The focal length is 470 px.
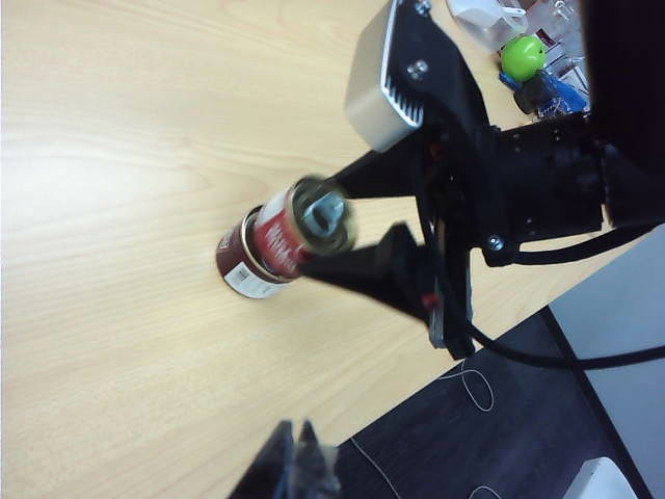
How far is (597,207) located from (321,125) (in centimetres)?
30.2

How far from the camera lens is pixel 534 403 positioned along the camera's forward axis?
181.6cm

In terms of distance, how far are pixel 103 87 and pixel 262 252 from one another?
0.519 feet

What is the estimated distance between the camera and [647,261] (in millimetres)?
1918

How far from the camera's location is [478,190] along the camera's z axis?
0.721 feet

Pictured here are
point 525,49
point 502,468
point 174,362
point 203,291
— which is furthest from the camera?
point 502,468

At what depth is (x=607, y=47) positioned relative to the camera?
17.6 cm

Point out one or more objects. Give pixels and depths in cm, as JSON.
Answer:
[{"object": "green ball", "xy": [522, 58], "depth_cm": 91.5}]

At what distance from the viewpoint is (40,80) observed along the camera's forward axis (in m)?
0.29

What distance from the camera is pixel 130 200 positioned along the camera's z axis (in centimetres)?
29.3

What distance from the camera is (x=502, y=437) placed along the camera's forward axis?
1.59 metres

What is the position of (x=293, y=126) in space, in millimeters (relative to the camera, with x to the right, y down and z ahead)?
(-44, -114, 433)

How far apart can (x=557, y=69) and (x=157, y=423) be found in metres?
1.07

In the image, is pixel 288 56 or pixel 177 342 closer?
pixel 177 342

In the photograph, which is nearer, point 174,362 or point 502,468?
point 174,362

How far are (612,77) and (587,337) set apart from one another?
2.20 m

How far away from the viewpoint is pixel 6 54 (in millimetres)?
279

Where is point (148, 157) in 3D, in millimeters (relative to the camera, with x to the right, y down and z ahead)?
(-128, -62, 315)
